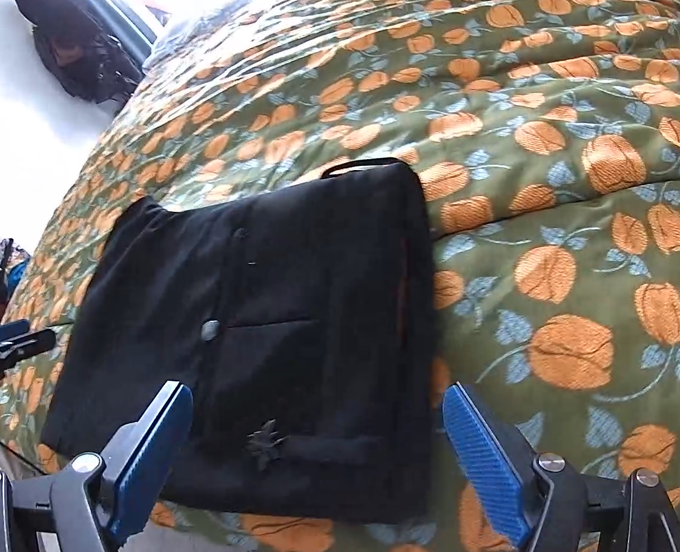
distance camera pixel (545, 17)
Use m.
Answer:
Approximately 0.303 metres.
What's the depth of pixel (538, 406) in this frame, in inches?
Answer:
Approximately 5.8 inches.
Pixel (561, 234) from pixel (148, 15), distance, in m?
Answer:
Approximately 3.174 metres.
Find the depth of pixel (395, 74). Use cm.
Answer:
Approximately 35.7 centimetres.
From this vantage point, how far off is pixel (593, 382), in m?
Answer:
Approximately 0.139 metres.
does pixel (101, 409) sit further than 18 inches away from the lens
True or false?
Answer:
False.
